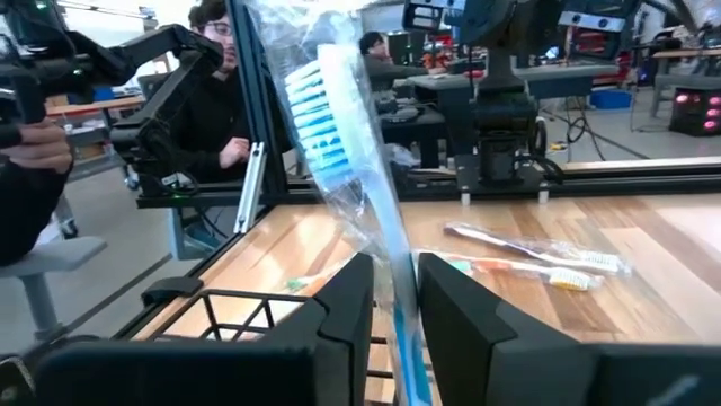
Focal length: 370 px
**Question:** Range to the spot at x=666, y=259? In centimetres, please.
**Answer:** around 35.2 centimetres

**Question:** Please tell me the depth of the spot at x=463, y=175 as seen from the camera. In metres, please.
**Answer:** around 0.584 metres

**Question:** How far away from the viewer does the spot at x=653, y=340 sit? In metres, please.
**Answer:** around 0.262 metres

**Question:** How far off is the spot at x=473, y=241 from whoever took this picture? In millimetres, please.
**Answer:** around 430 millimetres

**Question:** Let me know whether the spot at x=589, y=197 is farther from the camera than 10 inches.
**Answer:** yep

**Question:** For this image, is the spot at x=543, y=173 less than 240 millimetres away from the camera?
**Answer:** nope

